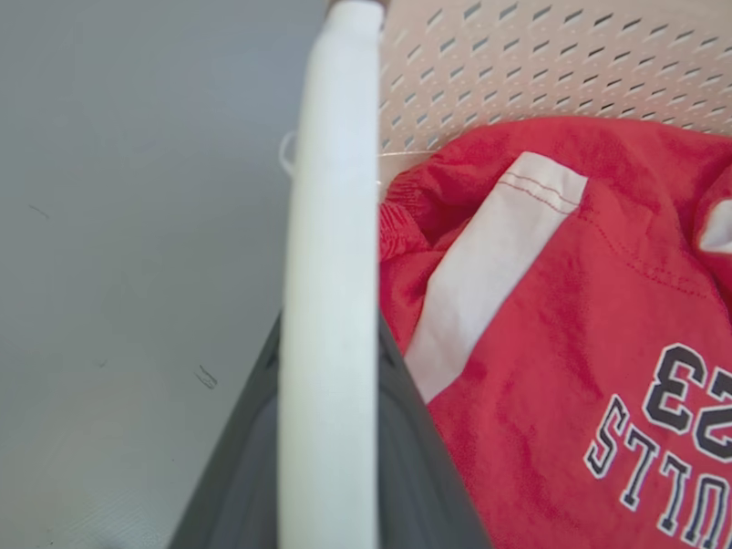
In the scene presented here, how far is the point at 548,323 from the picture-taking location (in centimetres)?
14.9

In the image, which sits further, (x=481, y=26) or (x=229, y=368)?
(x=229, y=368)

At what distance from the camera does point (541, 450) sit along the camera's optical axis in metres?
0.136

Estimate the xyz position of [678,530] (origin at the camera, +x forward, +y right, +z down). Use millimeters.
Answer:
(130, 87, 72)

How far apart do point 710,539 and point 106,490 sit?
209mm

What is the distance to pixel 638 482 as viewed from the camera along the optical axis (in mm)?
134

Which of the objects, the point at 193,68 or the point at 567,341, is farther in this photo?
the point at 193,68

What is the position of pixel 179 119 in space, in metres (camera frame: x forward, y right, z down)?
(0.196, -0.085, -0.071)

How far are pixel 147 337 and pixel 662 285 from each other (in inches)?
7.72

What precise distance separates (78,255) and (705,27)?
0.250 metres

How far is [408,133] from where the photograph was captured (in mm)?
171

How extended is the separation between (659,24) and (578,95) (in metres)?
0.032

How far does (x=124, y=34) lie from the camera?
0.189 meters

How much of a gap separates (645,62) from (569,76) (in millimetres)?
28

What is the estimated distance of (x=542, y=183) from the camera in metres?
0.160

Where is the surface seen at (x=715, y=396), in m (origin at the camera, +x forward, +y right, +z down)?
(0.148, 0.109, 0.038)

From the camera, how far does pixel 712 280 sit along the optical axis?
164 mm

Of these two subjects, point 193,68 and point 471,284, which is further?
point 193,68

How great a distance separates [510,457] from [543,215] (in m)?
0.079

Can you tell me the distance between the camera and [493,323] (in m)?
0.148

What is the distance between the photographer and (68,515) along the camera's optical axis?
6.55 inches
